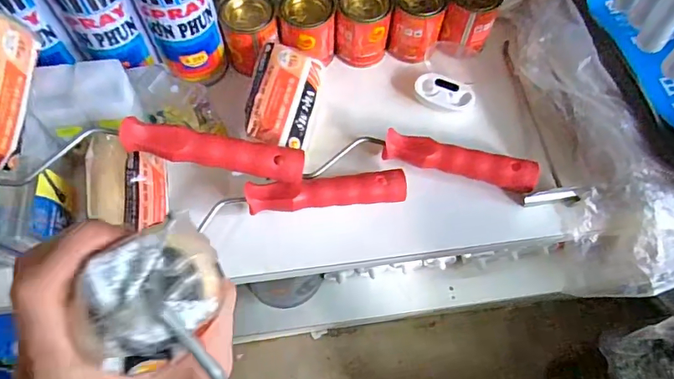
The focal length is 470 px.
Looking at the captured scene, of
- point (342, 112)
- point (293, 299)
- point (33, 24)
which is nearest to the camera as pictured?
point (33, 24)

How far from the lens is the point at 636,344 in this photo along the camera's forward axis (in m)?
0.58

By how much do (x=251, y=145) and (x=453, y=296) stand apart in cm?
44.4

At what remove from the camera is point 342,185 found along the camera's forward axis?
42.3 cm

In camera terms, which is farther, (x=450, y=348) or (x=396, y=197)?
(x=450, y=348)

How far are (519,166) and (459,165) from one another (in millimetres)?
55

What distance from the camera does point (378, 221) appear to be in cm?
46.3

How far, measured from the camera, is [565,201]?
1.440 feet

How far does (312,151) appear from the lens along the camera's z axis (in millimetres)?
478

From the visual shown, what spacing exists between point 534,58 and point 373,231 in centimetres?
24.2

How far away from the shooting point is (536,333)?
649mm

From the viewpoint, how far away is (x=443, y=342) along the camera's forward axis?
72.7cm

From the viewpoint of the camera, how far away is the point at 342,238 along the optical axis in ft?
1.53

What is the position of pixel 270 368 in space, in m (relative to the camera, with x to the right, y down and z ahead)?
(-0.103, 0.275, 0.720)

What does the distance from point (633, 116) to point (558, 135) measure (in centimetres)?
6.4

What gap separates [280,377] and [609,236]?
508mm

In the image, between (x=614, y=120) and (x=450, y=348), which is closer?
(x=614, y=120)

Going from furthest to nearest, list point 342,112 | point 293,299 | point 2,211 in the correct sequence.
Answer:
1. point 293,299
2. point 342,112
3. point 2,211

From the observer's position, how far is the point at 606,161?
41.6cm

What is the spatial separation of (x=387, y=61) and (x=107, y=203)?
0.32 metres

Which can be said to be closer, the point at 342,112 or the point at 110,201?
the point at 110,201

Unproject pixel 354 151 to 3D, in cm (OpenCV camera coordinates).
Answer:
(1.8, -3.8, 47.0)

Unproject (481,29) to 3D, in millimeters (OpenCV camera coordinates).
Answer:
(151, -168, 490)
